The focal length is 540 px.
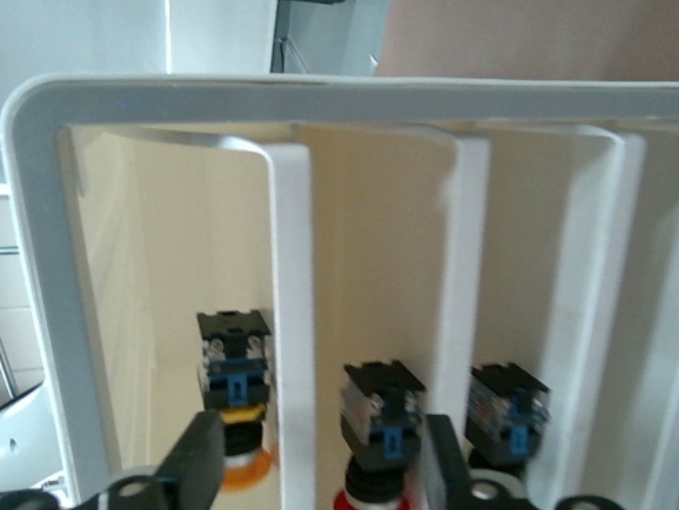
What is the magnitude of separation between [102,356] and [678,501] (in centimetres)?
29.2

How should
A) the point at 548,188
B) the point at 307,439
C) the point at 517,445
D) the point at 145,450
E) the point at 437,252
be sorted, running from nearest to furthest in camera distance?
1. the point at 307,439
2. the point at 437,252
3. the point at 548,188
4. the point at 517,445
5. the point at 145,450

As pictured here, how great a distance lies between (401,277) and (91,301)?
13.7 cm

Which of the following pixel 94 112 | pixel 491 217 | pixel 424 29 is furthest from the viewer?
pixel 424 29

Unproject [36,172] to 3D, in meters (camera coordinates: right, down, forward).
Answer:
(-0.074, -0.020, 0.132)

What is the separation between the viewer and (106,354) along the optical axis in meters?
0.18

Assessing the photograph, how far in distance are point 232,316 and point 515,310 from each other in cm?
14.5

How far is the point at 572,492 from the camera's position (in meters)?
0.25

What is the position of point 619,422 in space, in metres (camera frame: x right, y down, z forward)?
(0.156, 0.093, 0.292)

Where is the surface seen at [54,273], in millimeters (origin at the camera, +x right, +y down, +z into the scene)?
(-74, 5, 140)

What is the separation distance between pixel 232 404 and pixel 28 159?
13.0cm

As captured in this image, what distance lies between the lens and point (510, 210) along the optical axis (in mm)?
271

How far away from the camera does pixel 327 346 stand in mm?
319

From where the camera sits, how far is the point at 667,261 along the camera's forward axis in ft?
0.85

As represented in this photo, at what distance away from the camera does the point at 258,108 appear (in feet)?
0.48

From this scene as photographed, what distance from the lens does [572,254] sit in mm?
233

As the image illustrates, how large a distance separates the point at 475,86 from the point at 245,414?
6.20 inches

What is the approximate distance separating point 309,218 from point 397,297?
106 millimetres

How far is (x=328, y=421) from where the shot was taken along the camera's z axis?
0.29m

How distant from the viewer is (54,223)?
0.14 metres

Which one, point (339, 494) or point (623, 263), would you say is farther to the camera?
point (339, 494)

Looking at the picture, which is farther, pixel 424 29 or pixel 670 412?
pixel 424 29

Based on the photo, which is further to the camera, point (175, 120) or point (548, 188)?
point (548, 188)
